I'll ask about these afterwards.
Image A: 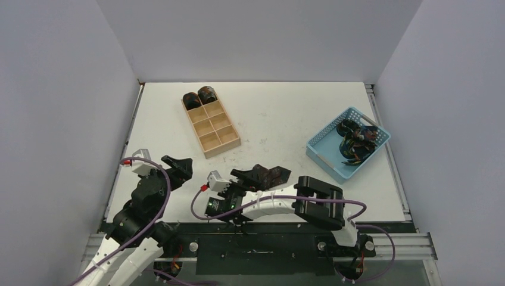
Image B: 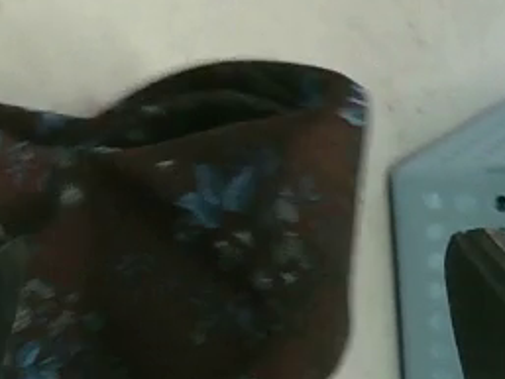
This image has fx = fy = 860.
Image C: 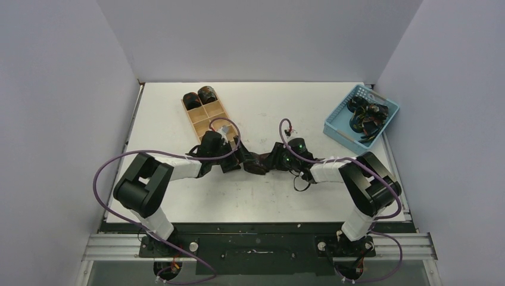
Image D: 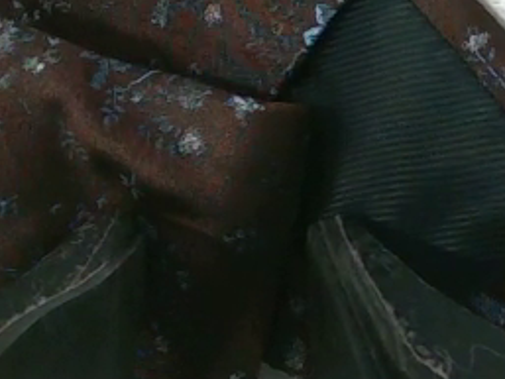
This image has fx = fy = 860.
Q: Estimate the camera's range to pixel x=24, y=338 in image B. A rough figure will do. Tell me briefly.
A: 15 cm.
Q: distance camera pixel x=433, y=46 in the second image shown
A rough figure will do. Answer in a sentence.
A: The depth is 47 cm.
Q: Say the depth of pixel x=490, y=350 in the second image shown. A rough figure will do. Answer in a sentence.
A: It's 12 cm away.
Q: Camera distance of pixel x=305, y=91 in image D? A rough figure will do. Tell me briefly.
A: Maybe 15 cm.
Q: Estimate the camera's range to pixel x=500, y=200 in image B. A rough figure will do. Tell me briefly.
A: Depth: 39 cm.
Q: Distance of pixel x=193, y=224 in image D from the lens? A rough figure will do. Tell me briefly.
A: 14 cm, roughly.
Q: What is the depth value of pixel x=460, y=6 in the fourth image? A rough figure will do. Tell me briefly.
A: 13 cm, roughly.
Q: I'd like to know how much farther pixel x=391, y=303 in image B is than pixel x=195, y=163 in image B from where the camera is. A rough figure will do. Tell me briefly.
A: 26 cm, approximately.
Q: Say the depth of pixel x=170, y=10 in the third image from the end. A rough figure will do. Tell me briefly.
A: Depth: 26 cm.
